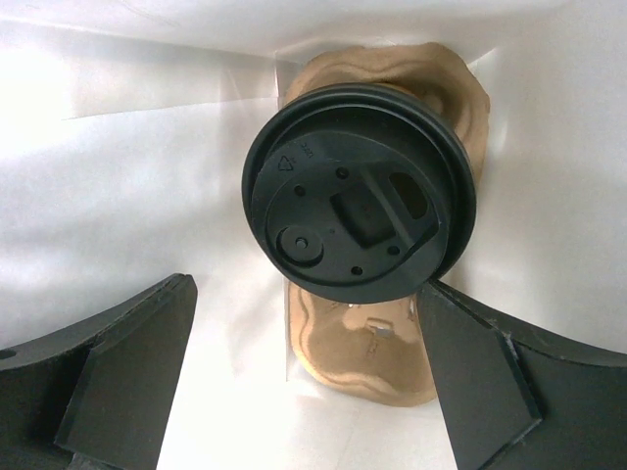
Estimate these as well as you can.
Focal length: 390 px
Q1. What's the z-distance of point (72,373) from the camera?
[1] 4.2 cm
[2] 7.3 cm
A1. 2

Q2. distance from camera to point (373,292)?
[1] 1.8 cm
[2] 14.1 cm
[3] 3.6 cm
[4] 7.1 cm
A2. 2

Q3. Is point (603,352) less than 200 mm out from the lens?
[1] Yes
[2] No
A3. 1

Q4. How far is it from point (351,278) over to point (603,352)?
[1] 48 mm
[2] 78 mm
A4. 2

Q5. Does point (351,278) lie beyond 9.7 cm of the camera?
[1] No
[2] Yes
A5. 2

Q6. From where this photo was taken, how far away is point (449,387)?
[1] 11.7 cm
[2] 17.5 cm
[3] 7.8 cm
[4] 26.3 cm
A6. 1

